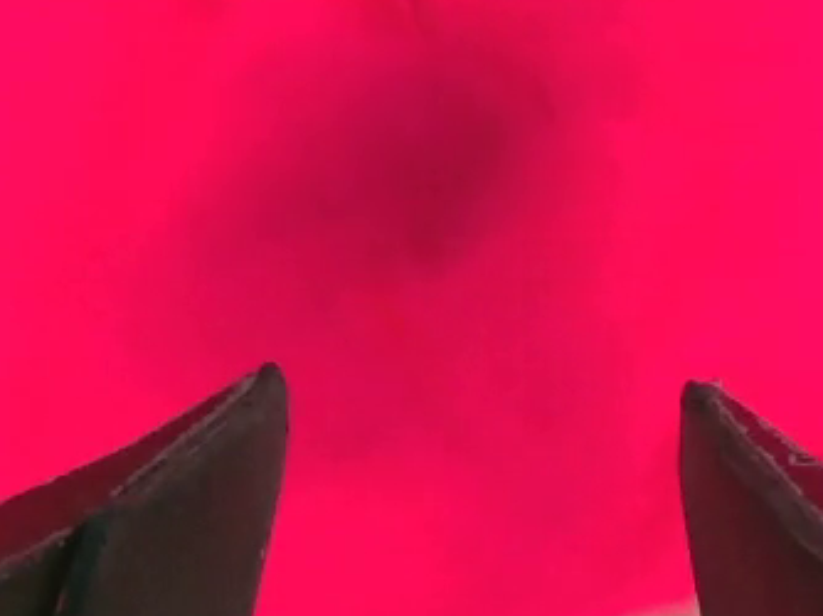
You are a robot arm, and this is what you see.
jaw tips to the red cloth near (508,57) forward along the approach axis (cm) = 12.5
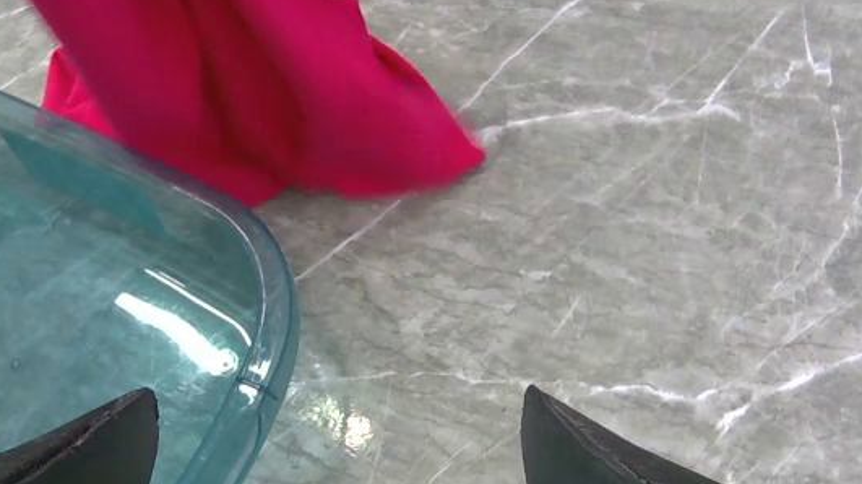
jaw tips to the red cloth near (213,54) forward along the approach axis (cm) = 22.9
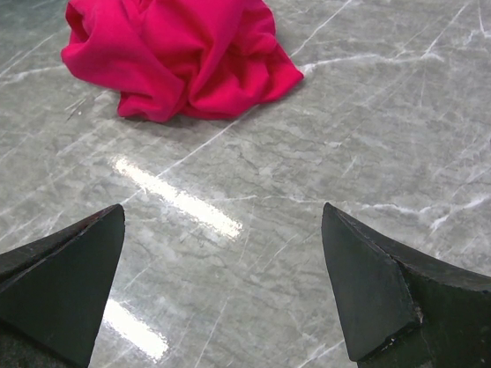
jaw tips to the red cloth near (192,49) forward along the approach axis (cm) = 23.6
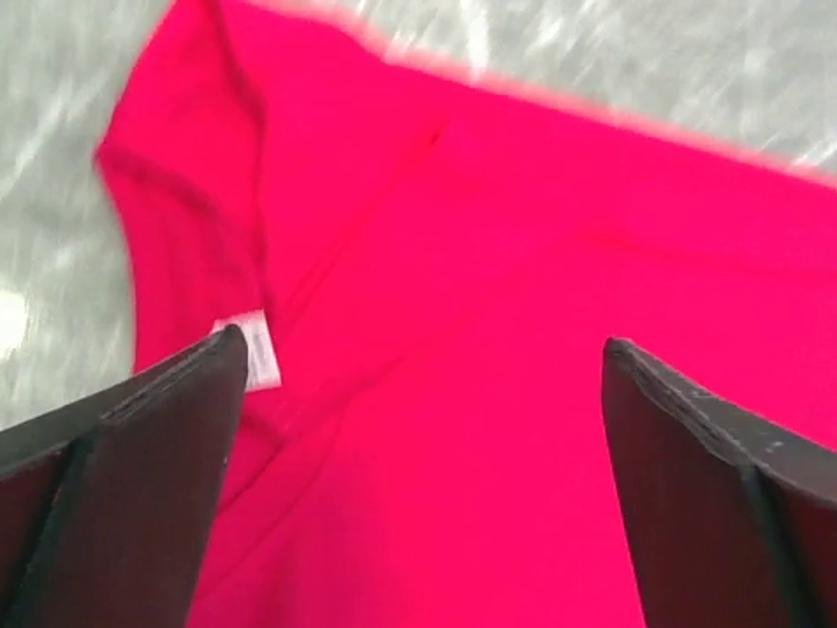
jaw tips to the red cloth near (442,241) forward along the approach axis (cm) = 14.2
